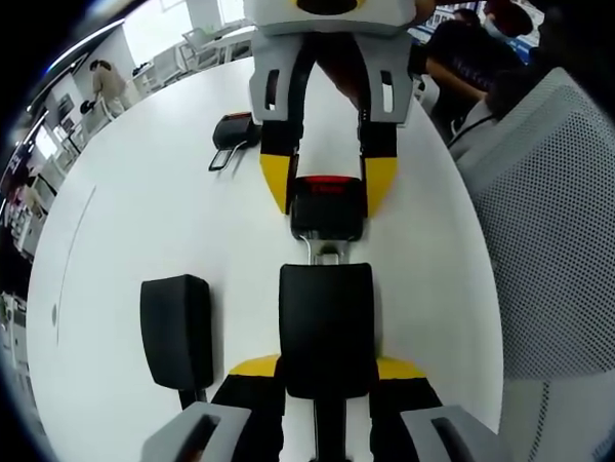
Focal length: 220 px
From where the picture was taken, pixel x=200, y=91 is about 13 inches away.
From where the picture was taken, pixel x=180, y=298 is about 5 inches away.
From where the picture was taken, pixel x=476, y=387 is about 4 inches away.
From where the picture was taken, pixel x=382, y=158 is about 5 inches away.
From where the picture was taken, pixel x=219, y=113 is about 11 inches away.
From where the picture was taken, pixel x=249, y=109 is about 10 inches away.
